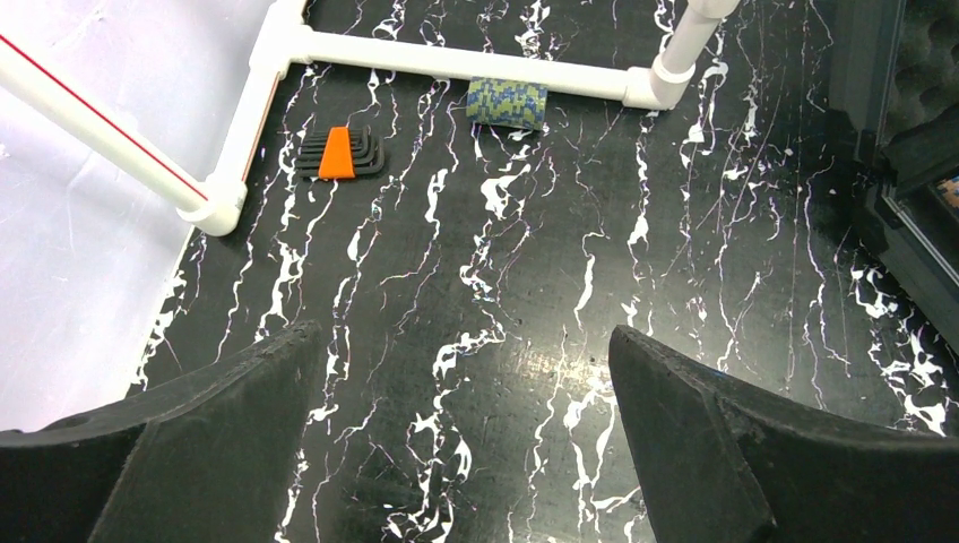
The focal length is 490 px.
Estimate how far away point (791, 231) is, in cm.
40.3
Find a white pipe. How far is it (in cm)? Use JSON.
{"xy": [41, 87], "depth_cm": 23.6}
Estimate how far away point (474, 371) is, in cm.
38.3
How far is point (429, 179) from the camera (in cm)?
43.5
